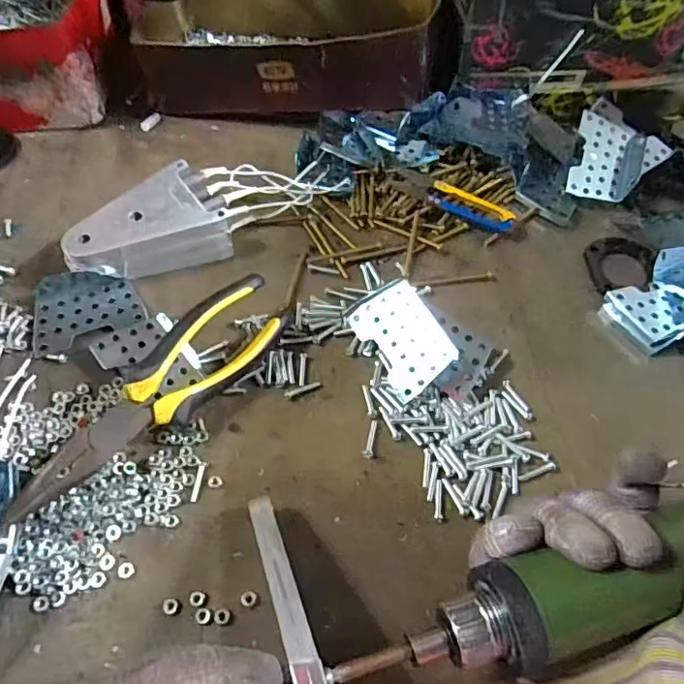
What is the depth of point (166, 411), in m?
0.295
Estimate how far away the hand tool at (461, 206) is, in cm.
41.3
